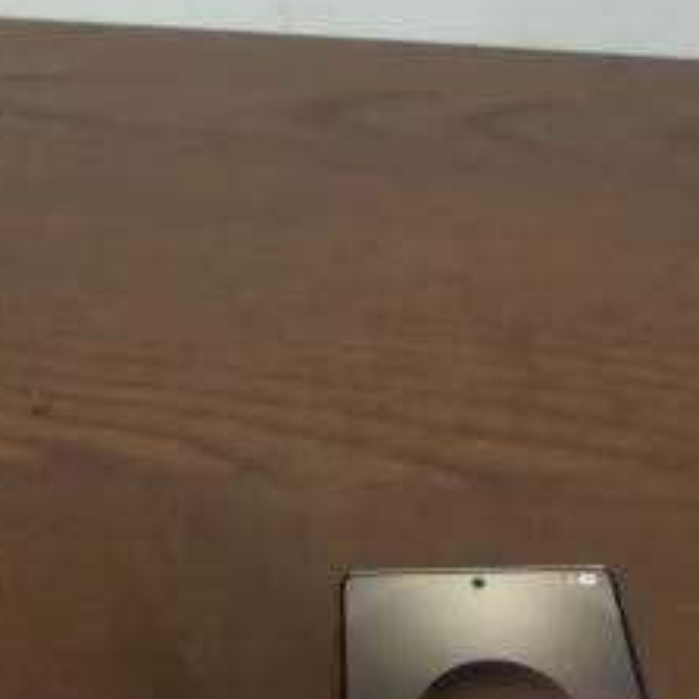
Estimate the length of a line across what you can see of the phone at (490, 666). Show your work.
True span ≈ 7.6 cm
Opposite edges: (341, 666), (638, 666)
Span in pixels = 638 - 341 = 297 px
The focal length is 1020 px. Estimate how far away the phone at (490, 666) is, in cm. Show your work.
Distance = focal length · true span / span in pixels = 1020 · 7.6 / 297 = 26.1 cm
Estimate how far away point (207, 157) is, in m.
0.484
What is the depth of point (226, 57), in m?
0.583
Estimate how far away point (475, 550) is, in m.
0.299
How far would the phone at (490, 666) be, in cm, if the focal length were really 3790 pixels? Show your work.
Distance = focal length · true span / span in pixels = 3790 · 7.6 / 297 = 97.0 cm
